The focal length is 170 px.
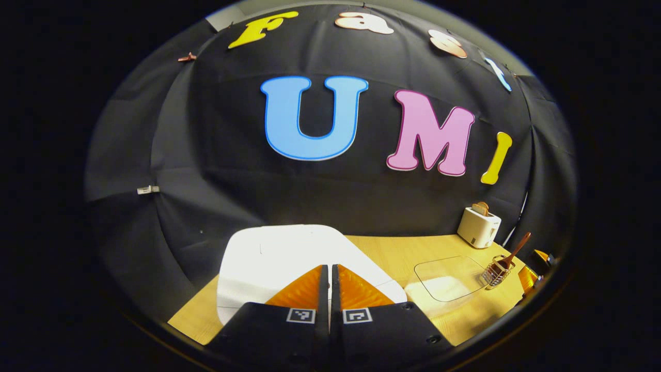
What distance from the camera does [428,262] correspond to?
1.544 ft

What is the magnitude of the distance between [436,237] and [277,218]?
71.7 centimetres

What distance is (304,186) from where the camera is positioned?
1.792 feet

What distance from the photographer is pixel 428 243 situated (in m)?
0.59

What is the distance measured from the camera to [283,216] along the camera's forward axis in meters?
0.61

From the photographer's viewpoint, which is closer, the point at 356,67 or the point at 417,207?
the point at 356,67

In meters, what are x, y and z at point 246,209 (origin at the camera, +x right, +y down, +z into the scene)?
(-0.337, 0.086, 0.598)

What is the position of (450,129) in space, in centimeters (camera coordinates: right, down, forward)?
(41.5, -24.1, 42.4)

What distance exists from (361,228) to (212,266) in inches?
27.33

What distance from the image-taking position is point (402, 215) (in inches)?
23.66

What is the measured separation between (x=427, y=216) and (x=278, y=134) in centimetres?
66.8

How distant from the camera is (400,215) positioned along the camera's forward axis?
0.60m

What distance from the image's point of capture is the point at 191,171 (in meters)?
0.49

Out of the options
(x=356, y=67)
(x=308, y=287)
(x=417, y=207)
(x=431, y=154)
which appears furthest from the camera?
(x=417, y=207)

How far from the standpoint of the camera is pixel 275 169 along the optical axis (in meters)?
0.52

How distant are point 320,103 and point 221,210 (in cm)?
58.9

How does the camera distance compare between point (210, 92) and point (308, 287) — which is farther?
point (210, 92)
